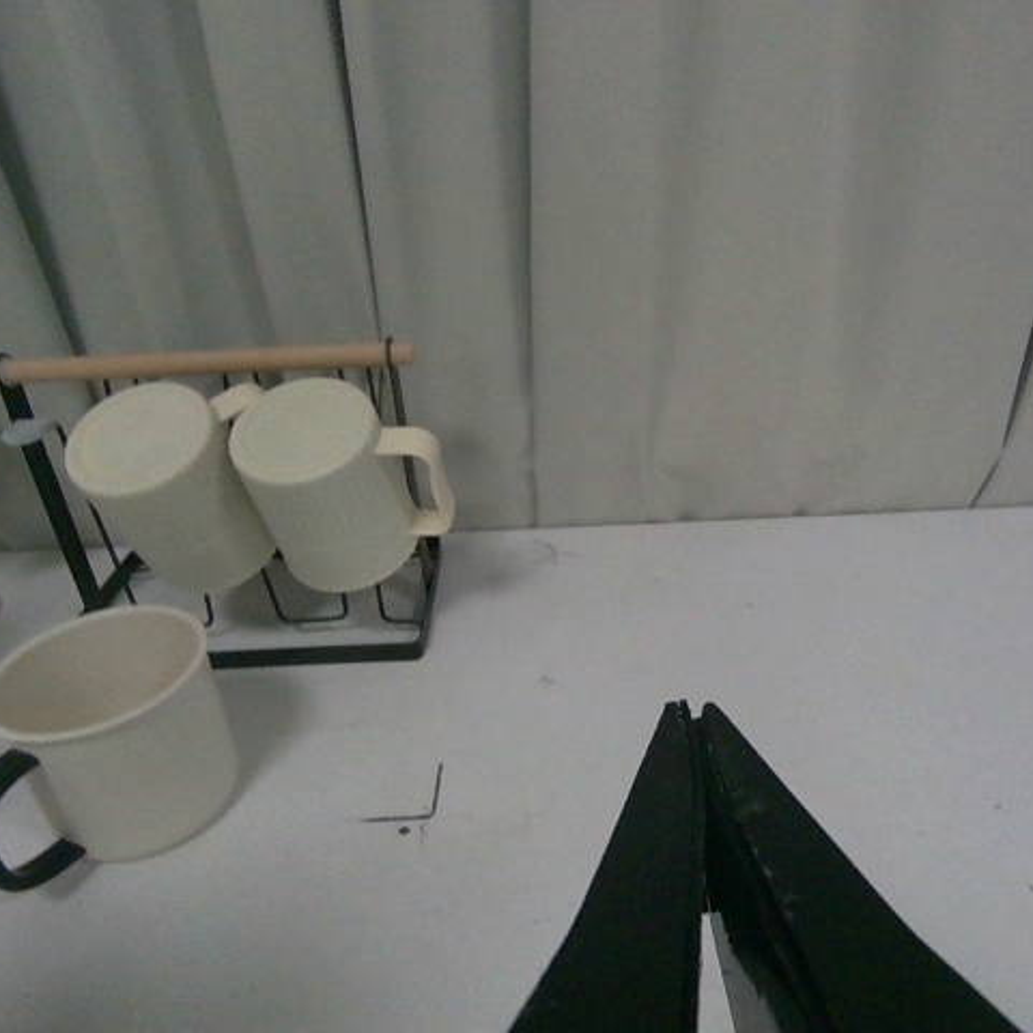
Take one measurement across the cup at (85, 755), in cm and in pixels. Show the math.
Real span ≈ 11.1 cm
Endpoints: (52, 631), (114, 859)
Span in pixels = √((114 − 52)² + (859 − 631)²) = 236 px
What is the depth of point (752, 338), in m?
0.561
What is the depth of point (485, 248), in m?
0.518
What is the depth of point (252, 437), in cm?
43.1
